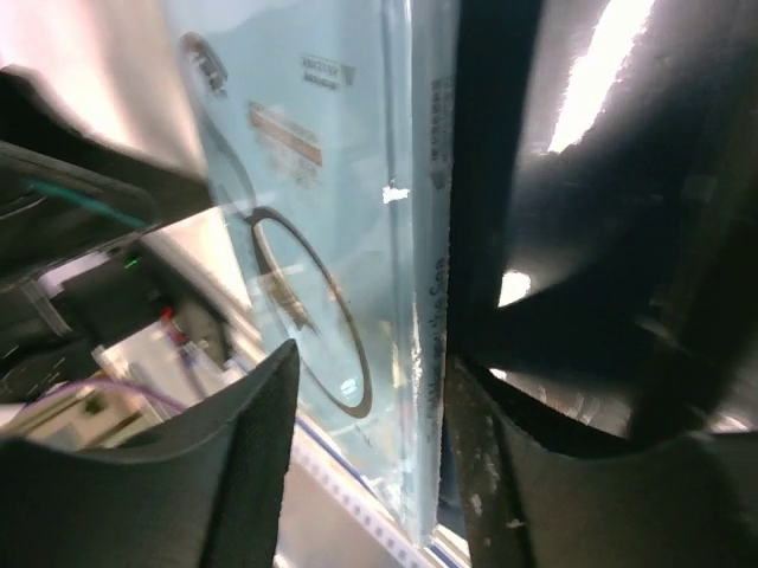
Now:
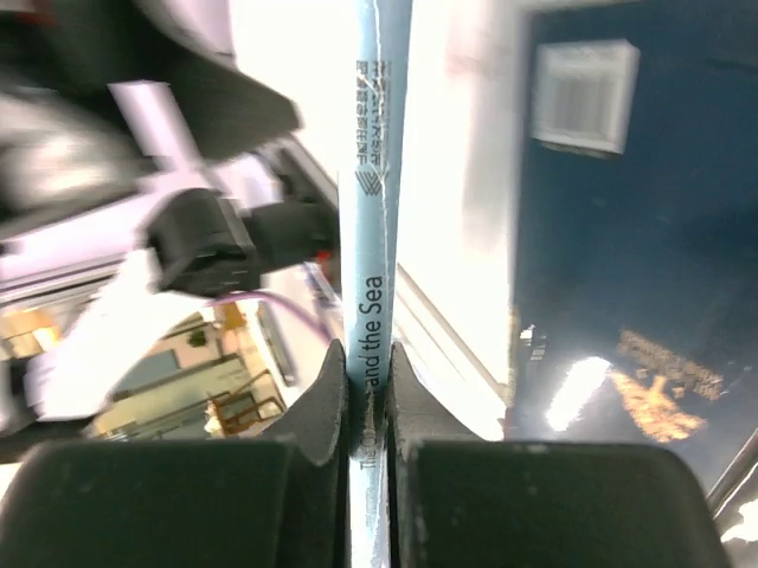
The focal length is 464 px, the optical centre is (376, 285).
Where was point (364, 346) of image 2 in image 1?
moved
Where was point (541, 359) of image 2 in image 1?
hidden
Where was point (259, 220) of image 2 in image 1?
[69, 289]
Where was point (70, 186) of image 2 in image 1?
out of view
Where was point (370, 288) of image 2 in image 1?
moved
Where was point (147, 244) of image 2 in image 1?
out of view
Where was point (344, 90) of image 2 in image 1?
moved
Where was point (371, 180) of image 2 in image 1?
moved
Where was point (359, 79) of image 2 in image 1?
moved
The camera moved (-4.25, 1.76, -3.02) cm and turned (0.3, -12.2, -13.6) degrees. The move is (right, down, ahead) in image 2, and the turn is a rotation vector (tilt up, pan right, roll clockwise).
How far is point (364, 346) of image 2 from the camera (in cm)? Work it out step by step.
In image 1: it moved, so can't triangulate
Estimated depth ≈ 10.6 cm
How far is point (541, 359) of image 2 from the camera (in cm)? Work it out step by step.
In image 1: hidden, so can't triangulate
Estimated depth ≈ 20.8 cm
